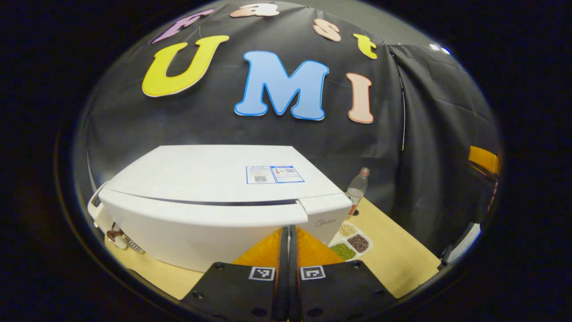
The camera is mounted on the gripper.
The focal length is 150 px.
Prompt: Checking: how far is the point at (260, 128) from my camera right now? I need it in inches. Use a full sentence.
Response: Seen from the camera, the point at (260, 128) lies at a depth of 19.4 in.

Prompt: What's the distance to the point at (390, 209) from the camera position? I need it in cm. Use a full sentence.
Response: From where the picture was taken, the point at (390, 209) is about 79.4 cm away.

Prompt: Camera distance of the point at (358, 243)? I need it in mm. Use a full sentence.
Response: Along the camera's viewing axis, the point at (358, 243) is 359 mm out.

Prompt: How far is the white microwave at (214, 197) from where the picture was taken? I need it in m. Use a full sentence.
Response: Along the camera's viewing axis, the white microwave at (214, 197) is 0.162 m out.

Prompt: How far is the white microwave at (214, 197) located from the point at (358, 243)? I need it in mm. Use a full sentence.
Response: The white microwave at (214, 197) and the point at (358, 243) sit about 456 mm from each other.

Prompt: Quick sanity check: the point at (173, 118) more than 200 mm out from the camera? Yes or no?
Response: yes

